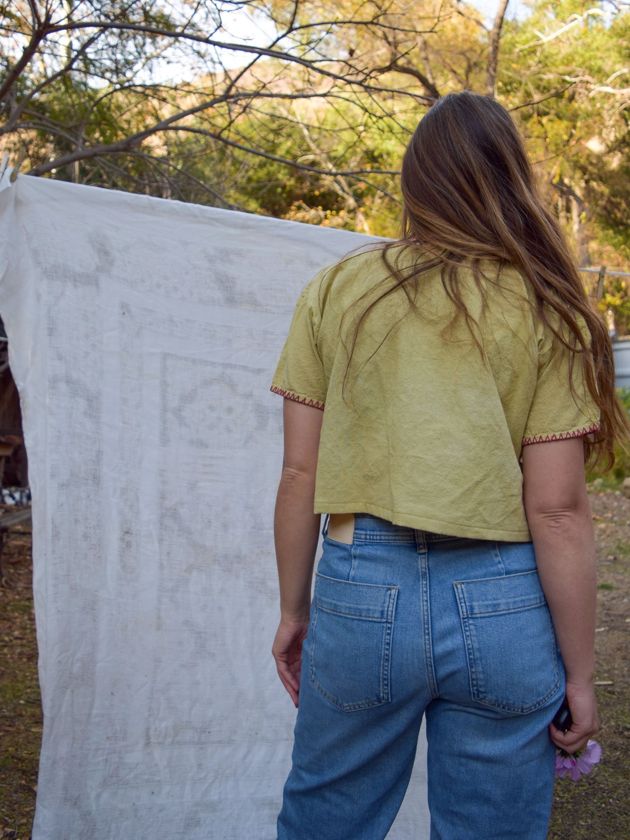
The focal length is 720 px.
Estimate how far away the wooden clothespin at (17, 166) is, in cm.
174.6
